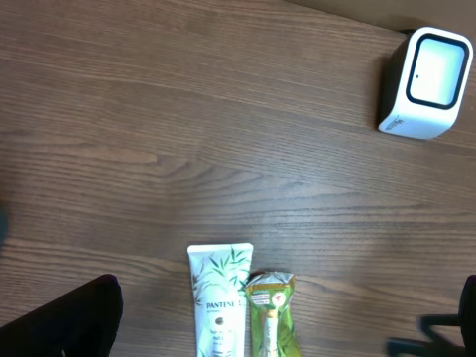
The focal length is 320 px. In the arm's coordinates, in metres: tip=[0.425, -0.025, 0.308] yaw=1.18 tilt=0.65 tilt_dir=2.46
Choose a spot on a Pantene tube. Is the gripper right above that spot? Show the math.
Pantene tube: at (220, 262)
Where the gripper would land: (231, 245)
Offset right in the image ≈ -0.014 m
Offset up in the image ≈ -0.020 m
Image right, in the arm's axes = (cos(yaw), sin(yaw)) = (cos(1.18), sin(1.18)) = (0.381, 0.925)
Image up, in the arm's axes = (-sin(yaw), cos(yaw)) = (-0.925, 0.381)
Move = offset right × image right + offset up × image up = -0.014 × (0.381, 0.925) + (-0.020) × (-0.925, 0.381) = (0.013, -0.021) m
New position = tip + move = (0.425, -0.025) + (0.013, -0.021) = (0.438, -0.046) m
Length of the move = √(0.013² + (-0.021)²) = 0.025 m
Lined up (within 0.02 m)? 0.025 ≥ 0.02, so no
